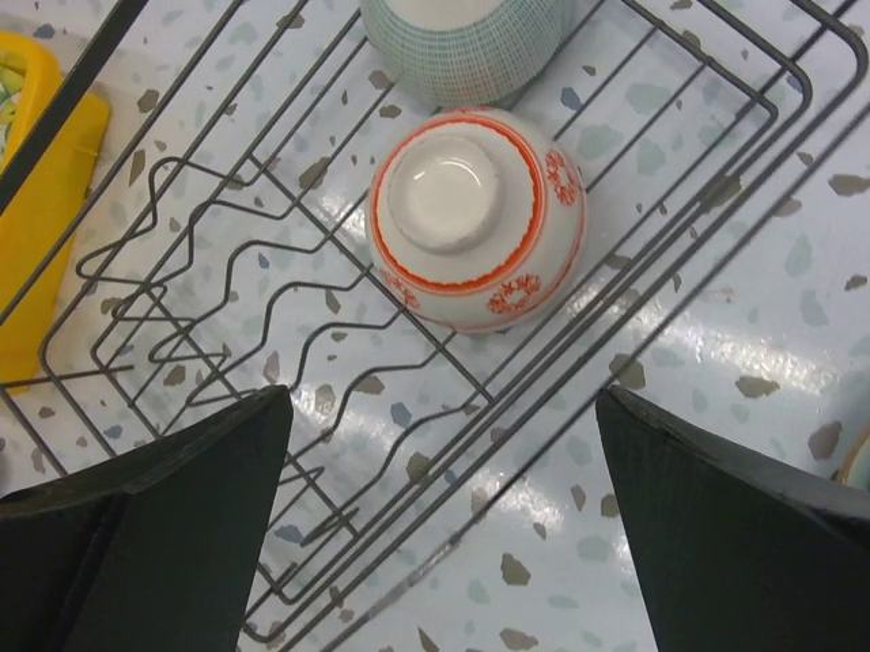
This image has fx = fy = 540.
How far must the end effector move forward until its tips are level with the dish rack located at (x=242, y=207)? I need it in centimetres. A rough figure will do. Answer: Around 20 cm.
Side of the red-patterned white bowl located at (x=476, y=223) with respect to the end effector: left or right? Answer: Right.
How much approach distance remains between the fingertips and the red-patterned white bowl located at (x=476, y=223)? I need it in centimetres. A rough figure will do. Answer: Around 9 cm.
If you want to line up with the dish rack located at (x=242, y=207), is it a left or a right move? Answer: Left.
